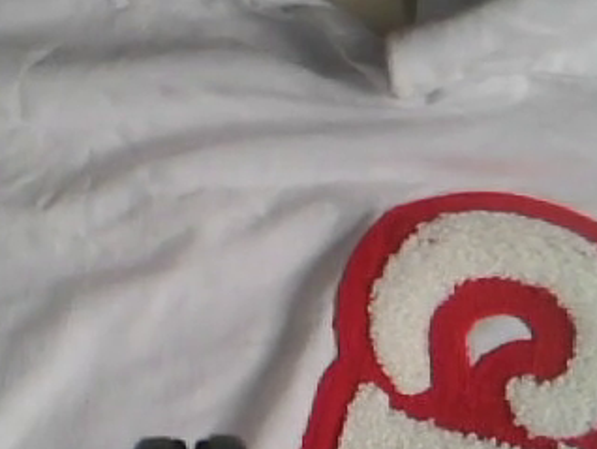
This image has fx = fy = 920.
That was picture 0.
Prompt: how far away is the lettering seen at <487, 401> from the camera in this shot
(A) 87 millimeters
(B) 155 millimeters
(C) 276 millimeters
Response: C

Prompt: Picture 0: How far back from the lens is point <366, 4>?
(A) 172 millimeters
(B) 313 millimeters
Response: B

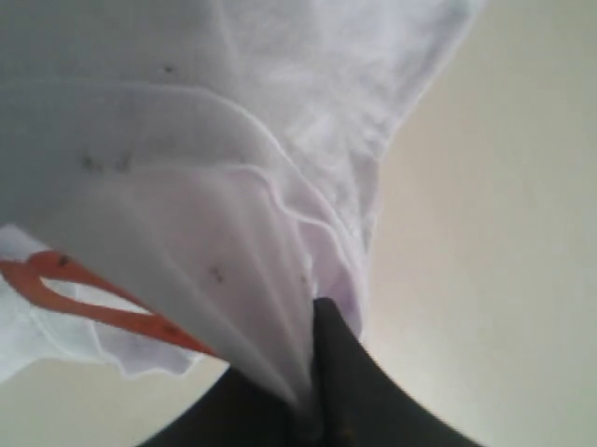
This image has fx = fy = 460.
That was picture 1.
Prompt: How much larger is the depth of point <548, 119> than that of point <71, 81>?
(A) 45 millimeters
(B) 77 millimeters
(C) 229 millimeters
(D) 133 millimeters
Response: B

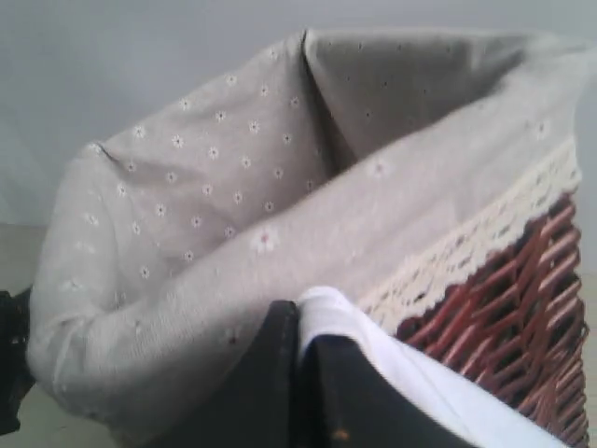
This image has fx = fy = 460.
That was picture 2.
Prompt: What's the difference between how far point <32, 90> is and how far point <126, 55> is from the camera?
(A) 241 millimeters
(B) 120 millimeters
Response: A

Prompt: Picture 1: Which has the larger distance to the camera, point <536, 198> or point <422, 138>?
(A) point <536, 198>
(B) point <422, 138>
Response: A

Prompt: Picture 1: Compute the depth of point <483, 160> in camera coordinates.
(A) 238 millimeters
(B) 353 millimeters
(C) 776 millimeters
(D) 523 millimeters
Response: A

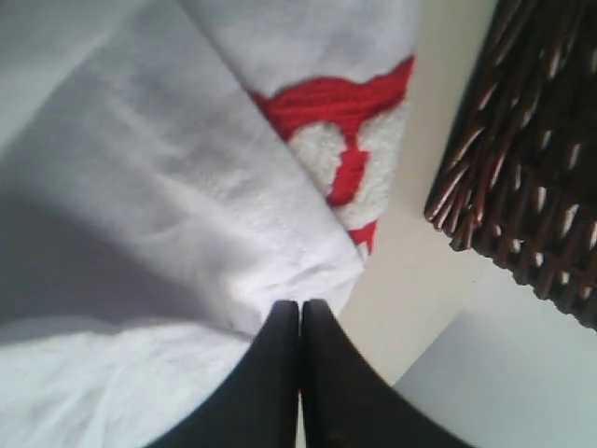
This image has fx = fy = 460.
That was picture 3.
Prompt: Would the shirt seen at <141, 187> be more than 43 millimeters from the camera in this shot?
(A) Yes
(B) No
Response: A

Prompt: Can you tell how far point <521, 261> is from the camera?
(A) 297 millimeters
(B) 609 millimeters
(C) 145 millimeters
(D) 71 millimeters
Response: A

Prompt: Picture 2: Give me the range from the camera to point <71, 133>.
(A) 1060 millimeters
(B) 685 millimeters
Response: A

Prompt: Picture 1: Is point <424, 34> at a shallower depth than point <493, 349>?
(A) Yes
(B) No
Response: A

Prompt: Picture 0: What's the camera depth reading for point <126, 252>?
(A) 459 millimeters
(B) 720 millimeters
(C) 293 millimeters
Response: C

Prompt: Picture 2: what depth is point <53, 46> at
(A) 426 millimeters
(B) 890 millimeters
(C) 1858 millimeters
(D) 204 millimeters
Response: B

